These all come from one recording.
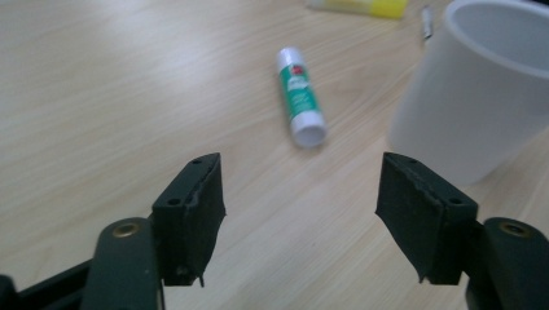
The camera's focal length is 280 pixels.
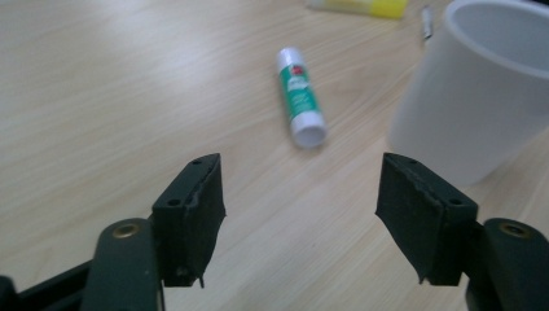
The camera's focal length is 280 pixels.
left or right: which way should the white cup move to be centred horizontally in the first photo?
left
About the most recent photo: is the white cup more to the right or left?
right
